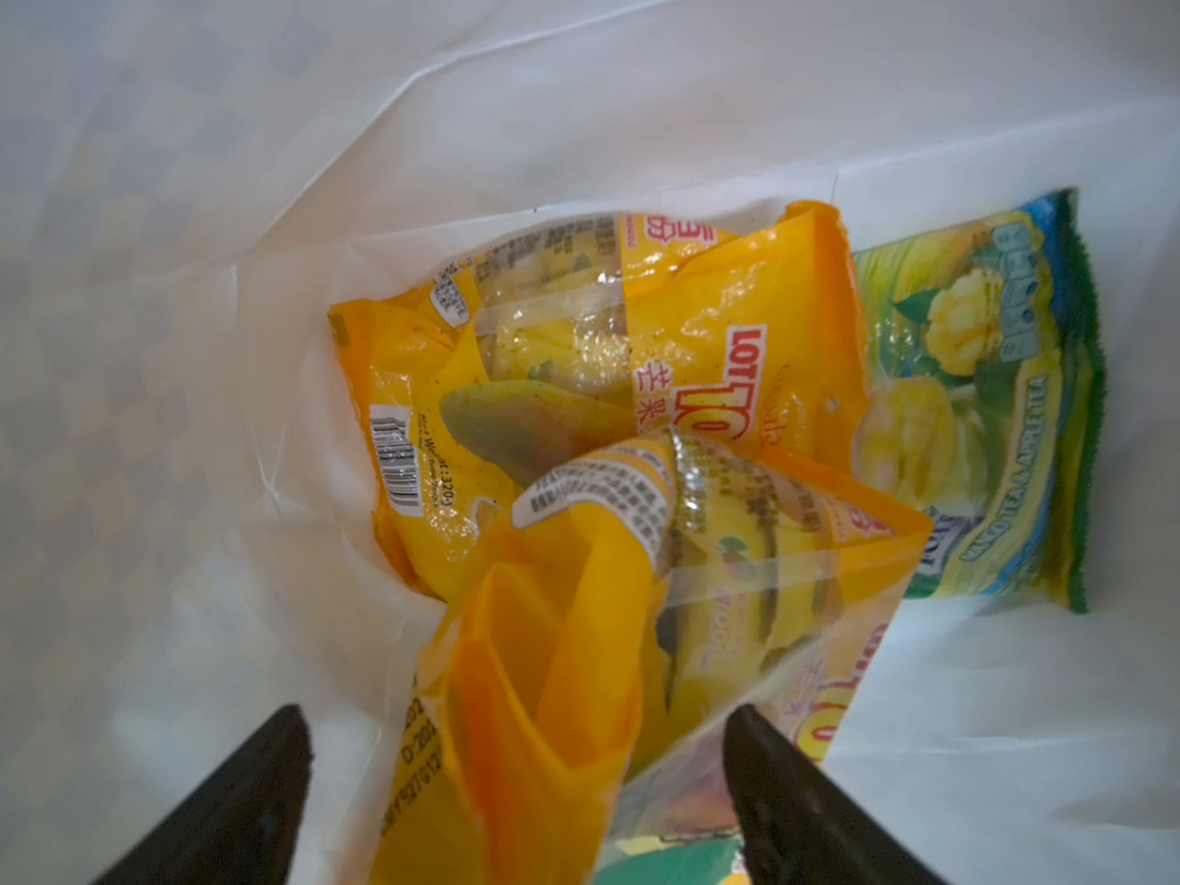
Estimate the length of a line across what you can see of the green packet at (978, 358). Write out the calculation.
Real size ≈ 12.2 cm
Edge pixels: (976, 594), (980, 219)
Size in the image = √((980 - 976)² + (594 - 219)²) = 375 px
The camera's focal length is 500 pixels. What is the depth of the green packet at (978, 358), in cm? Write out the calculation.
Distance from the camera = focal length · real size / size in the image = 500 · 12.2 / 375 = 16.3 cm
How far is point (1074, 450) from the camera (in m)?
0.155
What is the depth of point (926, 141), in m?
0.146
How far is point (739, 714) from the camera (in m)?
0.090
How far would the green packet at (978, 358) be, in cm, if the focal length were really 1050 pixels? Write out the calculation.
Distance from the camera = focal length · real size / size in the image = 1050 · 12.2 / 375 = 34.2 cm
